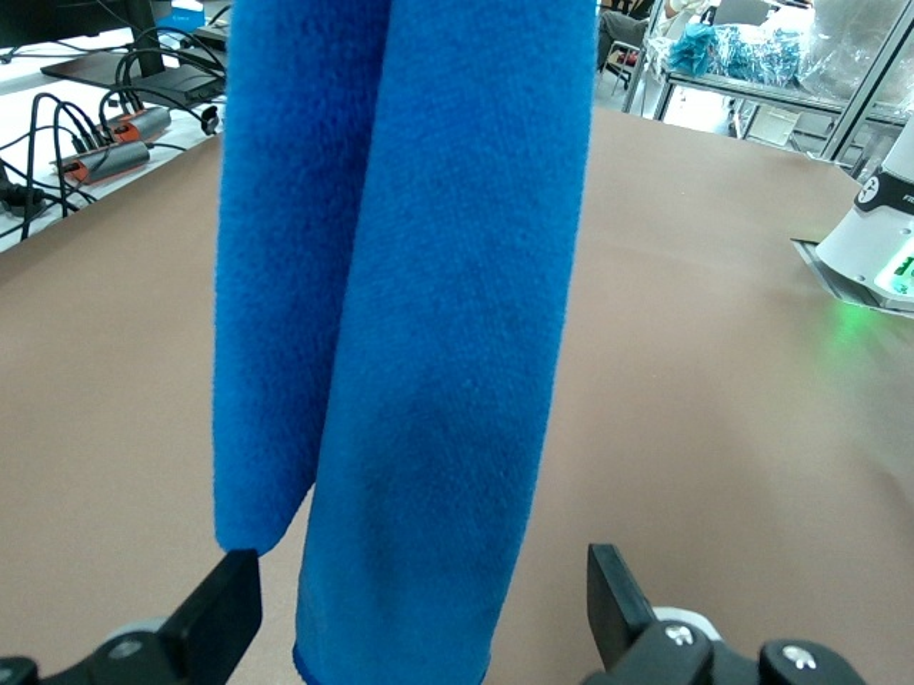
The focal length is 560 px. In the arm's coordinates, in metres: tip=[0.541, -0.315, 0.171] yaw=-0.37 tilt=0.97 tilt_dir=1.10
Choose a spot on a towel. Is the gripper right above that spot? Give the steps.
Towel: pixel (407, 134)
Spot straight below the gripper: (426, 557)
Error right in the image: about -0.016 m
Error up in the image: about 0.023 m
Image right, in the arm's axes = (cos(yaw), sin(yaw)) = (cos(-0.37), sin(-0.37)) = (0.932, -0.362)
Image up, in the arm's axes = (-sin(yaw), cos(yaw)) = (0.362, 0.932)
Move = error right * image right + error up * image up = -0.016 * (0.932, -0.362) + 0.023 * (0.362, 0.932) = (-0.007, 0.027) m
Target = tip + move = (0.541, -0.315) + (-0.007, 0.027) = (0.534, -0.288) m
Length of the move = sqrt((-0.007)^2 + 0.027^2) = 0.028 m
Lined up (within 0.02 m)? 0.028 >= 0.02, so no
